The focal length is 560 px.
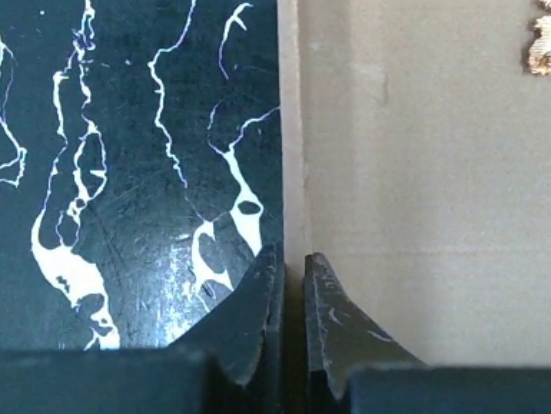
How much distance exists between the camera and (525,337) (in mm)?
173

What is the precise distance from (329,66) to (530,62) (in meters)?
0.065

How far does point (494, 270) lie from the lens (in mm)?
175

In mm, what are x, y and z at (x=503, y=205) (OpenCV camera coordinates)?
(73, 0, 175)

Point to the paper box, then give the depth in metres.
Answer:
(491, 217), 0.175 metres

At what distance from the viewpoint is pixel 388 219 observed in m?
0.178

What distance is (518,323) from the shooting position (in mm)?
174

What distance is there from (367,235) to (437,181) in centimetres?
2.9

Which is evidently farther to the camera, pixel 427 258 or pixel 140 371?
pixel 427 258

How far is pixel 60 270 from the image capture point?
19.1cm

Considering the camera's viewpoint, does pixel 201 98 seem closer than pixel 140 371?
No

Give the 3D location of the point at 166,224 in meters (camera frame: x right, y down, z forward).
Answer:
(-0.036, 0.006, 0.190)

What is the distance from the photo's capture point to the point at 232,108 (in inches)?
7.50

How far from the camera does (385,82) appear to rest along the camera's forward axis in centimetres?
18.0

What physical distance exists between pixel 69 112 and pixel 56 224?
3.8cm

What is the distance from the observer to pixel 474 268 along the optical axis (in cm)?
17.5

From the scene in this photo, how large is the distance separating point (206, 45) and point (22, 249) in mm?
93
